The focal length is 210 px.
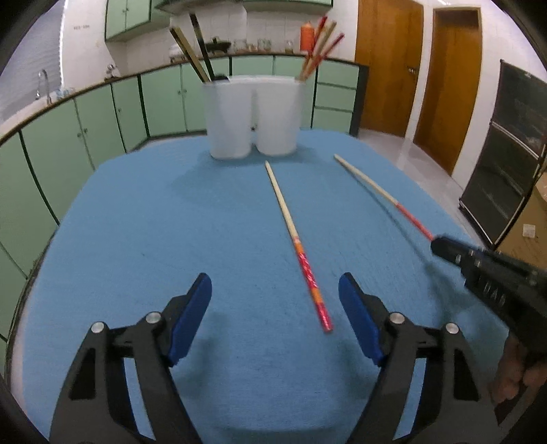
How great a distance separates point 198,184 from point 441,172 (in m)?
2.275

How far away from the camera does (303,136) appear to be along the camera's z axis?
398 mm

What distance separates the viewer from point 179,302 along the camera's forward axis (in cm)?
8.1

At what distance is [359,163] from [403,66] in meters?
2.599

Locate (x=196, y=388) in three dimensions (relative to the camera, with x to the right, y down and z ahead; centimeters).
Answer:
(-4.9, 10.2, 9.4)

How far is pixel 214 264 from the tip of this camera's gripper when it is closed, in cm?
6.3

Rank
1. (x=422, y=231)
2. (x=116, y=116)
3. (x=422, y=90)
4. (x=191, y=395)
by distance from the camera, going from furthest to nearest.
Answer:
(x=422, y=90), (x=116, y=116), (x=422, y=231), (x=191, y=395)

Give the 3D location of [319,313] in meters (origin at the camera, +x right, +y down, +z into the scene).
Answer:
(0.031, 0.063, 0.135)

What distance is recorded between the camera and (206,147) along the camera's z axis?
0.347 m

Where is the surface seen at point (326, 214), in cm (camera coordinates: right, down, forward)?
(5.5, -1.0, 21.9)

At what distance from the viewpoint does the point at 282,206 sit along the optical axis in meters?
0.219

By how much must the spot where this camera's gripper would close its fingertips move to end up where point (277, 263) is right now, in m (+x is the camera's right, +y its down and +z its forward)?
(0.003, -0.002, 0.041)

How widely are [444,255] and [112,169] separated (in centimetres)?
50.2

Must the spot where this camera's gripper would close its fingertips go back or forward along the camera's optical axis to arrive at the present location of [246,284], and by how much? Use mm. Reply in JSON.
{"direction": "forward", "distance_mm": 25}

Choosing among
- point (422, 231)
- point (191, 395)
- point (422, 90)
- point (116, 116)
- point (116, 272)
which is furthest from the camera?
point (422, 90)

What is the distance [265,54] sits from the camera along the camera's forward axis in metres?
1.310

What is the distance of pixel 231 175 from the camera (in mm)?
271

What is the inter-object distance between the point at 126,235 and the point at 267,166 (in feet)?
0.662

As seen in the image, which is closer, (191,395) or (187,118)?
(191,395)

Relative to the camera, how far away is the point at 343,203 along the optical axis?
23.4 cm

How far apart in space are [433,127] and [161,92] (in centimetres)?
307.7

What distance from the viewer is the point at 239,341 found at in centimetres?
12.2

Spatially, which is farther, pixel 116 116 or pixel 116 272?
pixel 116 116

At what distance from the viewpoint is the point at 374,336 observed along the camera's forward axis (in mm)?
64

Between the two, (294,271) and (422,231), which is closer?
(294,271)

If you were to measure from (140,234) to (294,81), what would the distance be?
27.2 centimetres

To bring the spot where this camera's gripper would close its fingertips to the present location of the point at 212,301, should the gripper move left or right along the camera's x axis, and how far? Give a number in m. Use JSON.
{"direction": "left", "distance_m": 0.046}
